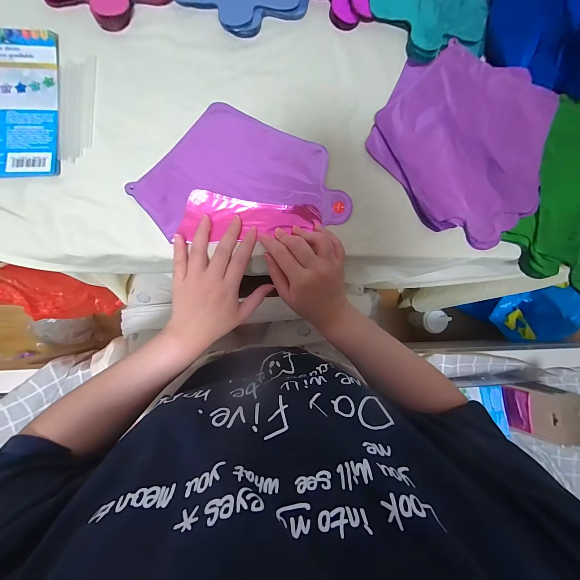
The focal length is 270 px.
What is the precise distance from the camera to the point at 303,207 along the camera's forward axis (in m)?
0.352

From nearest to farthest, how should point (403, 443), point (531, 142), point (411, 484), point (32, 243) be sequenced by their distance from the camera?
point (411, 484), point (403, 443), point (32, 243), point (531, 142)

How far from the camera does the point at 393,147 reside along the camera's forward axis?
0.363 m

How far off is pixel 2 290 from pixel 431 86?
793 millimetres

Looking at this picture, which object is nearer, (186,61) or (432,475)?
(432,475)

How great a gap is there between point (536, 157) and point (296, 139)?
32.4 centimetres

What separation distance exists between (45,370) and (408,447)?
0.783 metres

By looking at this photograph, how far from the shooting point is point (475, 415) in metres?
0.336

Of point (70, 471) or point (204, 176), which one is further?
point (204, 176)

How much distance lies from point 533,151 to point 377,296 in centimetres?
77.0

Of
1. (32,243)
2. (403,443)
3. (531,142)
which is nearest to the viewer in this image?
(403,443)

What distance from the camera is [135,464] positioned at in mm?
225

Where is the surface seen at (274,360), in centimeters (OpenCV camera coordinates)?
(-2.3, 10.3, 39.4)

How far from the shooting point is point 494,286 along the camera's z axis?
0.651 m

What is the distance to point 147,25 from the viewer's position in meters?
0.355

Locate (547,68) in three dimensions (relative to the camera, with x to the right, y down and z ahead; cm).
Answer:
(36.1, -31.0, 37.8)

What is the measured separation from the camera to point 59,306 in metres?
0.538

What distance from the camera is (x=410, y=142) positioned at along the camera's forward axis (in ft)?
1.199

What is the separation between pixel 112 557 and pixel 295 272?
26.8 cm

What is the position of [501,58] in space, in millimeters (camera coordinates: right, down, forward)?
(293, -322, 375)

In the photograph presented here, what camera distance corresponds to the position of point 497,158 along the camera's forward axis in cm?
36.7

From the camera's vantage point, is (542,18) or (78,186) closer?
(78,186)

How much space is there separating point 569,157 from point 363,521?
532mm
